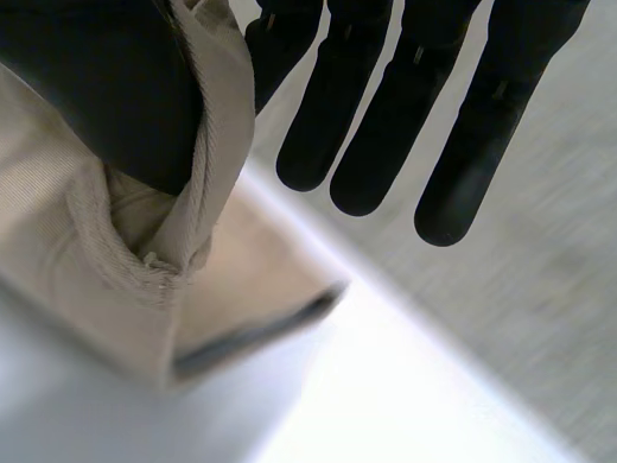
i need the depth for pixel (430,247) roughly 55.4 centimeters
distance camera pixel (583,254) roughly 51.6 centimeters
distance from camera to pixel (471,302)? roughly 54.8 centimeters
Roughly how far is pixel (462,429) from pixel (572,363) in the actual scene? roughly 16.5 centimeters
